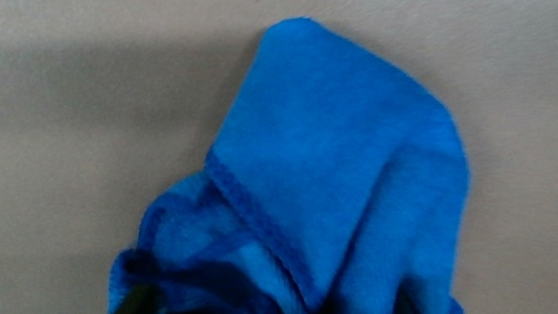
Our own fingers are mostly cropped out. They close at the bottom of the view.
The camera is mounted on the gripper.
Prompt: Figure out if the end effector must move up or down in its own image frame to point at the blue cloth wad.
Response: Up

Prompt: Align with the blue cloth wad: left or right?
Response: Right

